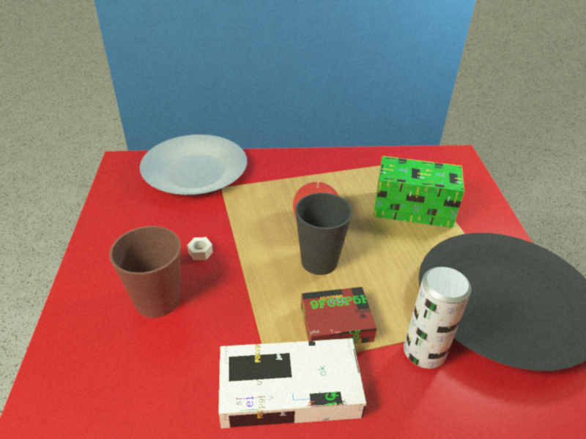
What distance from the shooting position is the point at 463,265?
29.67 inches

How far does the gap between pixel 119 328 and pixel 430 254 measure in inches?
17.74

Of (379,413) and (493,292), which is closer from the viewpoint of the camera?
(379,413)

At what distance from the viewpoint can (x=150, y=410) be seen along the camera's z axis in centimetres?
57.8

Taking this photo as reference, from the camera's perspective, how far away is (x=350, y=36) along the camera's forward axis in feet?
3.453

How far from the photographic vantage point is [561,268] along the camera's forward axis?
0.735 m

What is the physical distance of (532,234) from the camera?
7.223 ft

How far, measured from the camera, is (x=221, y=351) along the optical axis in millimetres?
599

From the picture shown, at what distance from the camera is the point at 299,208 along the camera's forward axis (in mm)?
709

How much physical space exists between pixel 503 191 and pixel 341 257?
192.8 centimetres

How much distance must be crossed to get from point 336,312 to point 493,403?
0.699 feet

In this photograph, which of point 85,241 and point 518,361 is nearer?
point 518,361

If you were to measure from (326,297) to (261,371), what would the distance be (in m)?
0.141

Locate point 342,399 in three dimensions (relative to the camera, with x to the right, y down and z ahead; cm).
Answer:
(5.5, 20.0, 55.6)

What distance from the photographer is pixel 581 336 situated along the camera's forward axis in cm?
64.9

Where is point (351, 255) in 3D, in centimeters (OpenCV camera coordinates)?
(9.1, 5.6, 77.4)

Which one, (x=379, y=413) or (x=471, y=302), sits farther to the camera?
(x=471, y=302)

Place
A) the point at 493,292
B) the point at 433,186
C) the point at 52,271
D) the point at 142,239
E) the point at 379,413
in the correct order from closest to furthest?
1. the point at 379,413
2. the point at 142,239
3. the point at 493,292
4. the point at 433,186
5. the point at 52,271

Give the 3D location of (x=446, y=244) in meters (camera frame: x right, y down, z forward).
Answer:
(0.234, 0.039, 0.764)

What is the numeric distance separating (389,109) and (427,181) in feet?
1.402

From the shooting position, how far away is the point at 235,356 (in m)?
0.595

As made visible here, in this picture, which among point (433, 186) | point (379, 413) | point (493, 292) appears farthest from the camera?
point (433, 186)

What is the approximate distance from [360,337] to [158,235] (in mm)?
298
